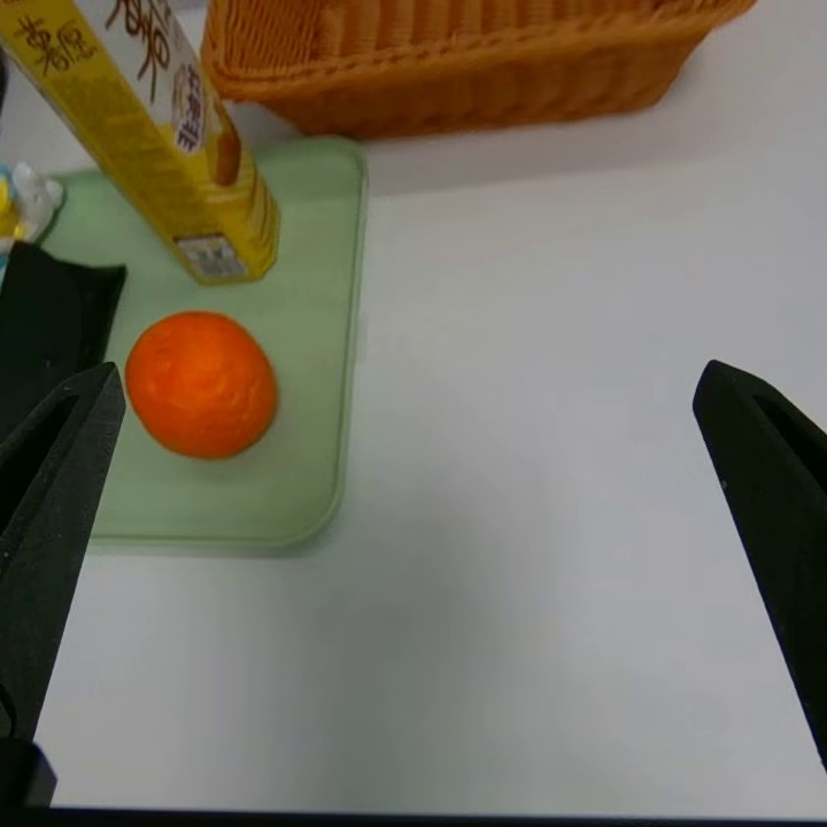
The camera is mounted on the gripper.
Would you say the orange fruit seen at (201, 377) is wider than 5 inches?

no

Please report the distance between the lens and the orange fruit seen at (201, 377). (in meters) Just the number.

0.352

